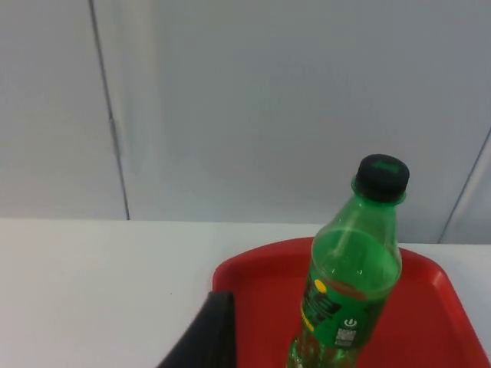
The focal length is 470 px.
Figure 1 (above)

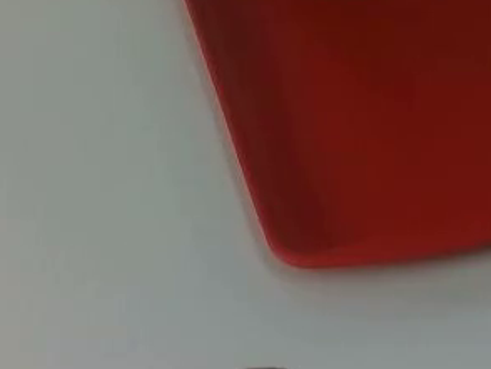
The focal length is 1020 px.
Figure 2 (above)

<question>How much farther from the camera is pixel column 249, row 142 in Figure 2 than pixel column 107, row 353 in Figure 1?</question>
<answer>3.3 inches</answer>
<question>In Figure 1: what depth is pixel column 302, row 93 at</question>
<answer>17.7 inches</answer>
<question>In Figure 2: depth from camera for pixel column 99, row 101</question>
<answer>22.3 inches</answer>
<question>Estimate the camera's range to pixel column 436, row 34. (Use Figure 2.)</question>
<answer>21.8 inches</answer>
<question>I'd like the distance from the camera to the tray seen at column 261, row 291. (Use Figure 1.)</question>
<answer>19.4 inches</answer>
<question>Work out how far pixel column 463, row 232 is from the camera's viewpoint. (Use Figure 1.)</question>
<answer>23.9 inches</answer>
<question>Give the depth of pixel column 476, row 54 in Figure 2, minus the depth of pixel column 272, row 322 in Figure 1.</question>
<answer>2.9 inches</answer>
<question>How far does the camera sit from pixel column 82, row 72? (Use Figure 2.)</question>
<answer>22.9 inches</answer>
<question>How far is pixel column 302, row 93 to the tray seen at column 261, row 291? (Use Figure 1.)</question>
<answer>8.1 inches</answer>
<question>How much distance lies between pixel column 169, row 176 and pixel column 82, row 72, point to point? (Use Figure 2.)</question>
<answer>3.8 inches</answer>
